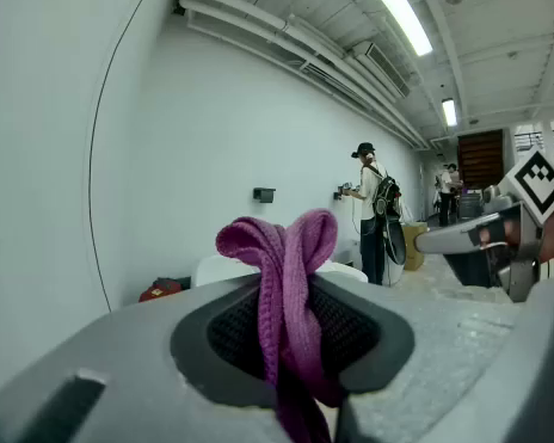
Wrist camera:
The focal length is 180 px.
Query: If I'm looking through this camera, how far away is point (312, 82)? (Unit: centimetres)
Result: about 182.3 centimetres
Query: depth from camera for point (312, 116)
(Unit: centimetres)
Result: about 196.3 centimetres
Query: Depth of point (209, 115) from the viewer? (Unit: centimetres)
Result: about 133.4 centimetres
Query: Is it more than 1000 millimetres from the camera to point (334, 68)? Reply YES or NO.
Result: YES
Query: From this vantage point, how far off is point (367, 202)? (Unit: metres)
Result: about 1.785 metres
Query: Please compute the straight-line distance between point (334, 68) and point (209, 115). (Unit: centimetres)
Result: about 163.3 centimetres
